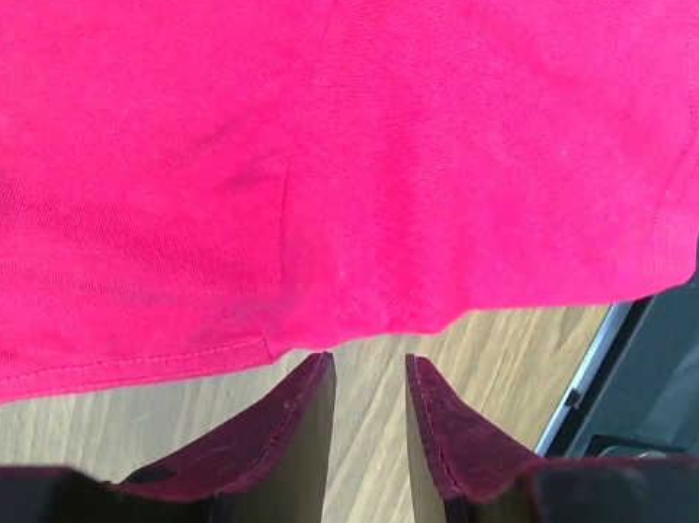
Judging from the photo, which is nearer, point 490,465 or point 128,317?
point 490,465

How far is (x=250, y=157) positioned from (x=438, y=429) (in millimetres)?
114

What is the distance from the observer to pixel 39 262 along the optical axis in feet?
0.558

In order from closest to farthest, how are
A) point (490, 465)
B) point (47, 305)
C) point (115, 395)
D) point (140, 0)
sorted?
point (490, 465) < point (140, 0) < point (47, 305) < point (115, 395)

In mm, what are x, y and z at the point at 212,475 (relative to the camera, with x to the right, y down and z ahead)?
(-17, 27, 72)

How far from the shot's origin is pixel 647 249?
22.8cm

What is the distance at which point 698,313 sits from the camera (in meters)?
0.258

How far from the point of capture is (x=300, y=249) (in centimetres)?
19.2

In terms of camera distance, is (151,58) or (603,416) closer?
(151,58)

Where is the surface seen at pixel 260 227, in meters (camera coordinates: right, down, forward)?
(-0.028, -0.011, 0.186)

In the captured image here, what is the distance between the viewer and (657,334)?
0.843 feet

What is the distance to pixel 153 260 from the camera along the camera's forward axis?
0.588 ft

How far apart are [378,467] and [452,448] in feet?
0.559

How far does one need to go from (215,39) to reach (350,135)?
4.7cm

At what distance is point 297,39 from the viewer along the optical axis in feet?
0.552

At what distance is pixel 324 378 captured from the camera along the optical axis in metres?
0.133

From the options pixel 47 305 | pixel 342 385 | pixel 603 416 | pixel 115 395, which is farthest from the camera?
pixel 603 416

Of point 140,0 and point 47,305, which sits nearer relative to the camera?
point 140,0

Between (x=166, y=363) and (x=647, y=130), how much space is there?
0.191 m

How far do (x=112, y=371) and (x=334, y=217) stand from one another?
0.087m

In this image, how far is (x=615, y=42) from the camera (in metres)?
0.193

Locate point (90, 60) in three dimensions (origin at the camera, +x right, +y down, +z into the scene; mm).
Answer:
(-67, -52, 156)

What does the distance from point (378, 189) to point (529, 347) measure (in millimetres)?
102
